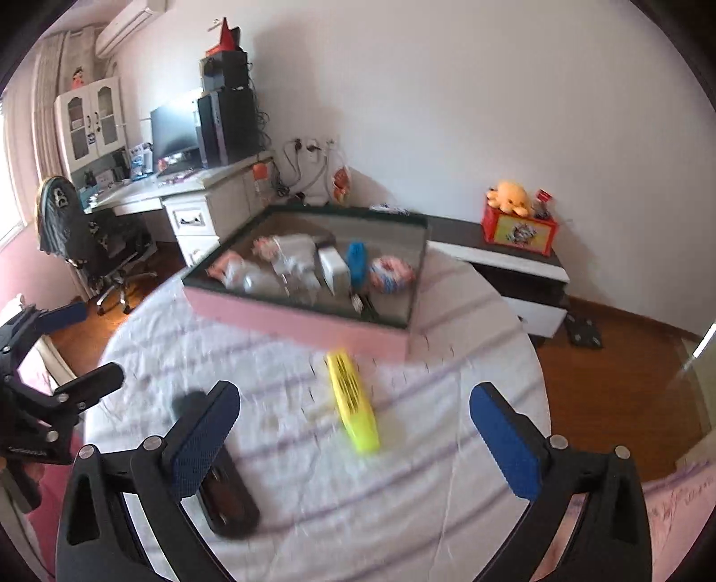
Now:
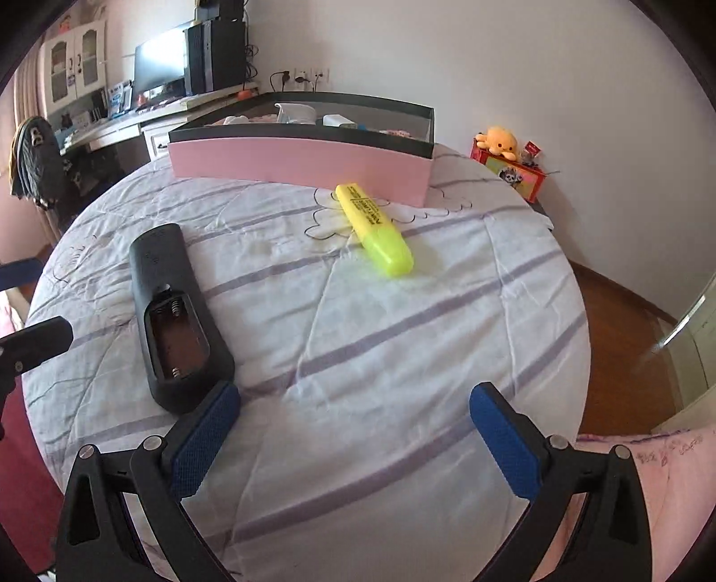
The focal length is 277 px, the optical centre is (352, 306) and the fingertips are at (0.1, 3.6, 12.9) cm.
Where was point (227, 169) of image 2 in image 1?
[238, 319]
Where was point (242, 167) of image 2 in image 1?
[250, 321]
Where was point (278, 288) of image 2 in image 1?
[283, 461]
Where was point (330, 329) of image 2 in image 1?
[317, 494]
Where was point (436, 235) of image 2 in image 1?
[409, 403]
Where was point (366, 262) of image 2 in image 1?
[346, 439]
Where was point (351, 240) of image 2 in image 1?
[337, 417]
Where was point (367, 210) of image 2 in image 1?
[349, 391]
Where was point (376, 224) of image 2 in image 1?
[354, 410]
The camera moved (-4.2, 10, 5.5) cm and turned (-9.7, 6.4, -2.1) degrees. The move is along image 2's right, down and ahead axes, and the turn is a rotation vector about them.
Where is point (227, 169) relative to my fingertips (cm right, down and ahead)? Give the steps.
In image 1: (238, 319)
Lens distortion: too large to triangulate
Depth by eye ≈ 23.4 cm
Right of the camera ≈ -12.7 cm
Down from the camera ≈ -13.9 cm
From the fingertips = (right, down, depth) - fingertips = (-12.7, -13.9, 23.4) - (0.1, 3.6, 12.9) = (-12.8, -17.5, 10.5) cm
Is that point where the fingertips would close? no
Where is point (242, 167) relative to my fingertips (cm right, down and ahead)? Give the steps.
In image 1: (250, 321)
Lens distortion: too large to triangulate
Depth by eye ≈ 23.1 cm
Right of the camera ≈ -10.8 cm
Down from the camera ≈ -13.7 cm
From the fingertips = (right, down, depth) - fingertips = (-10.8, -13.7, 23.1) - (0.1, 3.6, 12.9) = (-10.9, -17.3, 10.2) cm
Is that point where the fingertips would close? no
